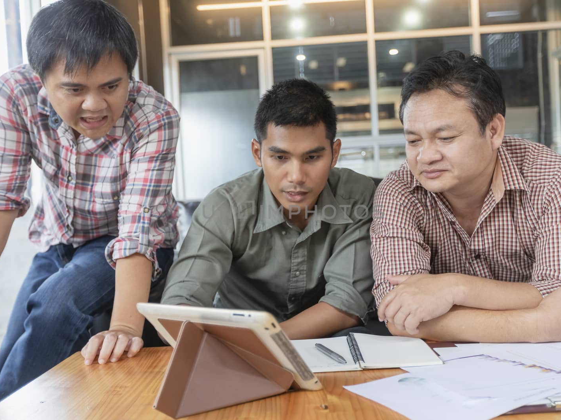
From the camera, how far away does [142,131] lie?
1.45 m

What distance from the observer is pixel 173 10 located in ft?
16.8

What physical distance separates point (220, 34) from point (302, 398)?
15.6 feet

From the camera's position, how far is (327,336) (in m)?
1.39

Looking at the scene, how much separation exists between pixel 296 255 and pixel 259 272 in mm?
126

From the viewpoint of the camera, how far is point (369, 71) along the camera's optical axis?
4987 mm

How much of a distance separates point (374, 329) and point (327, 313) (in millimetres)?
247

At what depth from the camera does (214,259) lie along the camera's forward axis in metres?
1.47

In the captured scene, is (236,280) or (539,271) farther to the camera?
(236,280)

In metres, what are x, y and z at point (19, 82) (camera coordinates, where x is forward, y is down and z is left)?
(1.44, -0.34, 0.69)

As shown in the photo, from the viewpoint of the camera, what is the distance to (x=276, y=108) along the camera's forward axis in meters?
1.54

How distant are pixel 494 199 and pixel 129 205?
3.07 feet

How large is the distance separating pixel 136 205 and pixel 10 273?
5.05 feet

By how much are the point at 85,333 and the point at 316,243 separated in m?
0.69

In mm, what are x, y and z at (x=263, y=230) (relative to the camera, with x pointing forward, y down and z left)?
(1544, 58, 47)

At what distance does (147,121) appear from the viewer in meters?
1.46

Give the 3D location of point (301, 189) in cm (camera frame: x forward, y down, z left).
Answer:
(146, -6, -6)

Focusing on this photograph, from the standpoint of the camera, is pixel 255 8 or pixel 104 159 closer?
pixel 104 159

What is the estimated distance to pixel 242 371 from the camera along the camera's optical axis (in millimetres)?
759

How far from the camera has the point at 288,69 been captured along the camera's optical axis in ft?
16.6

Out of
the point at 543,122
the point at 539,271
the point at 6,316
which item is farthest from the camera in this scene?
the point at 543,122

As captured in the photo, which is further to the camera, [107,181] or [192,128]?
[192,128]

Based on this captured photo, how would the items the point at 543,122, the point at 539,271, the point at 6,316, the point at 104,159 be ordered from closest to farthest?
1. the point at 539,271
2. the point at 104,159
3. the point at 6,316
4. the point at 543,122
